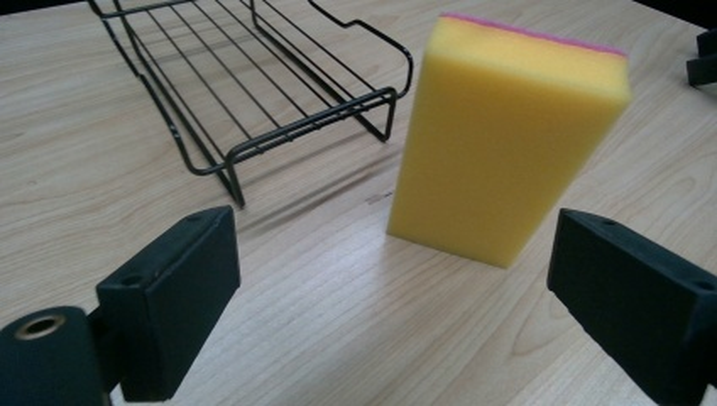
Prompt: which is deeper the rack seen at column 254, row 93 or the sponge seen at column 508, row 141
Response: The rack

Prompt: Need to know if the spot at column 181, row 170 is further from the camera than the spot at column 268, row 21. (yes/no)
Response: No

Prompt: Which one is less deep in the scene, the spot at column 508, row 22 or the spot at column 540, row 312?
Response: The spot at column 540, row 312

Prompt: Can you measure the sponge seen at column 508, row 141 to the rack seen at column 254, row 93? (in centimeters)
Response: 20.4 centimetres

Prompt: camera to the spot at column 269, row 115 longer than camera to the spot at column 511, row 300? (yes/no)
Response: Yes

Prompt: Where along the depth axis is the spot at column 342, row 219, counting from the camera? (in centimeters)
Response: 21.1 centimetres

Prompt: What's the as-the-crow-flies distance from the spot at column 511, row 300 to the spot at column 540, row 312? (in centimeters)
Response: 1.5 centimetres

